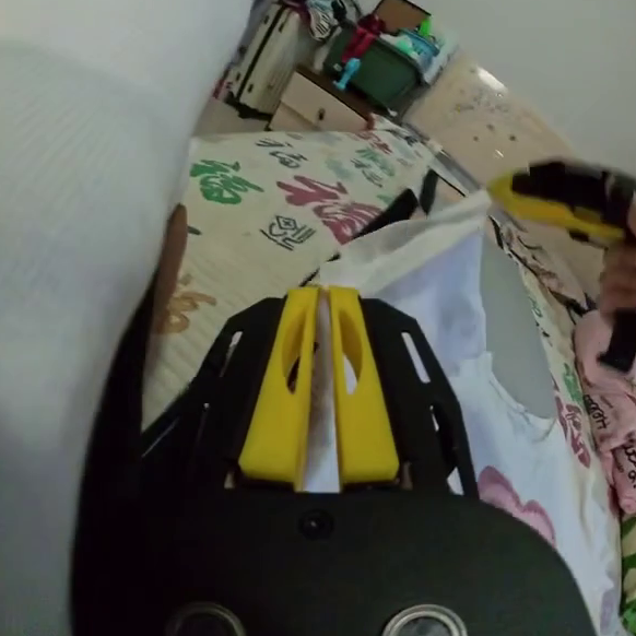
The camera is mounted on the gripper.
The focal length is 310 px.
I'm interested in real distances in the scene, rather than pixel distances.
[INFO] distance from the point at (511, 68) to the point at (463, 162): 89.8 centimeters
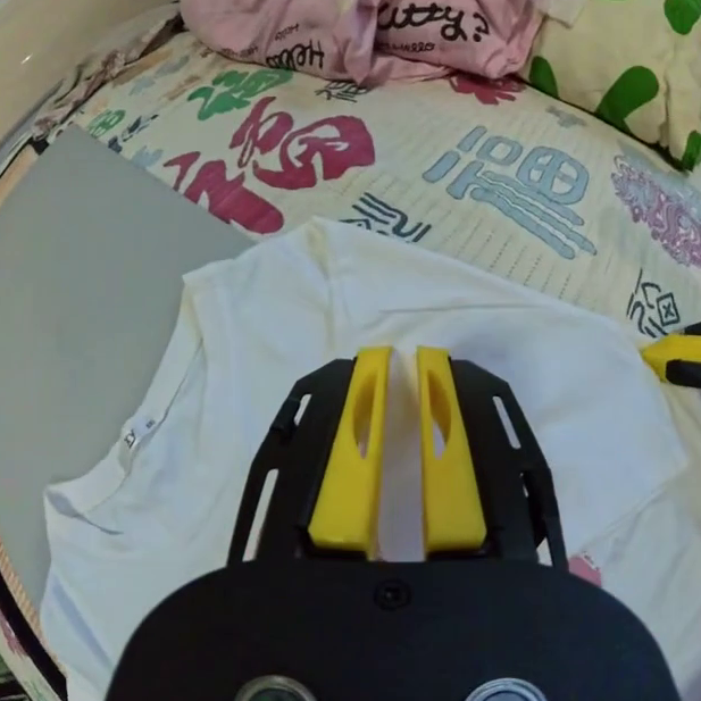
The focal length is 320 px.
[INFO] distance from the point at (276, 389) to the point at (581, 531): 28.3 centimeters
